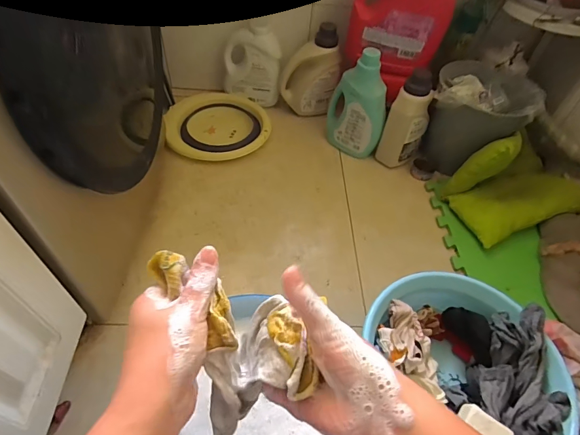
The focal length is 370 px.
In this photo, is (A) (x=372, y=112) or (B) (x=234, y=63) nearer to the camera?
(A) (x=372, y=112)

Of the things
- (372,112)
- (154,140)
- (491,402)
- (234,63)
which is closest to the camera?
(491,402)

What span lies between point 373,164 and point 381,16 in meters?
0.394

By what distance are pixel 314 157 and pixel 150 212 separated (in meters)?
0.488

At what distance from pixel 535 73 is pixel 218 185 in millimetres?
1131

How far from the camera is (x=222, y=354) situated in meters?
0.259

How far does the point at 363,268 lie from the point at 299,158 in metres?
0.390

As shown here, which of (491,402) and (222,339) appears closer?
(222,339)

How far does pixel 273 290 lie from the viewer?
807 millimetres

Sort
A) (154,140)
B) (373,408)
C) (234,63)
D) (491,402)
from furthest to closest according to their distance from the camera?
1. (234,63)
2. (154,140)
3. (491,402)
4. (373,408)

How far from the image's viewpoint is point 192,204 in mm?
936

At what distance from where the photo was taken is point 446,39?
3.660 ft

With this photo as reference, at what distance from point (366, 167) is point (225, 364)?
3.013 feet

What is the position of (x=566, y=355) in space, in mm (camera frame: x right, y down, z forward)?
(518, 258, 687)

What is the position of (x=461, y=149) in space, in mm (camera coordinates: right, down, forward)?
(494, -197, 1055)

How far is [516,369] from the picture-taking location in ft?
2.115

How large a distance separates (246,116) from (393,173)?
48.7 cm

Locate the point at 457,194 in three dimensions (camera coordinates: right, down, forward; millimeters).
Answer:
(445, -60, 973)

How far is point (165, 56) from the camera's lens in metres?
1.189

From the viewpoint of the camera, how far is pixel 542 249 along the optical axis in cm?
91.4

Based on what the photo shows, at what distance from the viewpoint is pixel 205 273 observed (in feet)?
0.885

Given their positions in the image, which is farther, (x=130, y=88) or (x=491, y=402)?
(x=130, y=88)

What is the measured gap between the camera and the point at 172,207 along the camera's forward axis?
916mm
